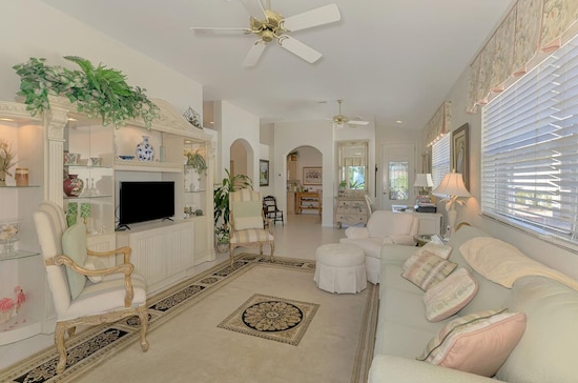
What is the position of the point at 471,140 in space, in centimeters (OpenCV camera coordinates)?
(212, -60, 353)

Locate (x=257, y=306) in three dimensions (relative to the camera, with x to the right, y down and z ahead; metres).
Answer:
(-0.32, 1.18, 3.15)

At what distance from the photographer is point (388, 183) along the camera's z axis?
8.79 metres

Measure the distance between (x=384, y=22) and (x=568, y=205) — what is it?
6.80 ft

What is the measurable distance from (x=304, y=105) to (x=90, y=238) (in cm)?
465

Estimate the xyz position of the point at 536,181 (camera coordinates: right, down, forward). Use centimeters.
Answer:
(167, -7, 206)

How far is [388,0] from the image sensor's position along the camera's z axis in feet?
7.98

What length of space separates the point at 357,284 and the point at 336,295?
28cm

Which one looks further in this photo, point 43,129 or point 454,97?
point 454,97

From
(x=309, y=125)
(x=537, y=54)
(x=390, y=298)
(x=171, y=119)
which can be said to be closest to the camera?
(x=537, y=54)

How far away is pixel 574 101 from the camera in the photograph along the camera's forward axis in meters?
1.62

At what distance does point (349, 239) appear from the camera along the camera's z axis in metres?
4.27

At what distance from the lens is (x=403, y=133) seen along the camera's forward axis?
871cm

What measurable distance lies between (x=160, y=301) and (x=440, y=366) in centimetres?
291

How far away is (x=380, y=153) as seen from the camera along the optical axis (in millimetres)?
8852

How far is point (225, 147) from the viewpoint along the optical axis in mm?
6157

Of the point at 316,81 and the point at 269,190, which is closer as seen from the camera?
the point at 316,81

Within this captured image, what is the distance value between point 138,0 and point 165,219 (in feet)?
8.55

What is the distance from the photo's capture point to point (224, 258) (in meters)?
5.08

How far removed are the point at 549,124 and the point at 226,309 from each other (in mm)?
3004

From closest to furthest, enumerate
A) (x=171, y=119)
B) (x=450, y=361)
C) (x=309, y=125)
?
(x=450, y=361), (x=171, y=119), (x=309, y=125)

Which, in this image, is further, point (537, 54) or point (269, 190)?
point (269, 190)

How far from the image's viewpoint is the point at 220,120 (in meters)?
6.07
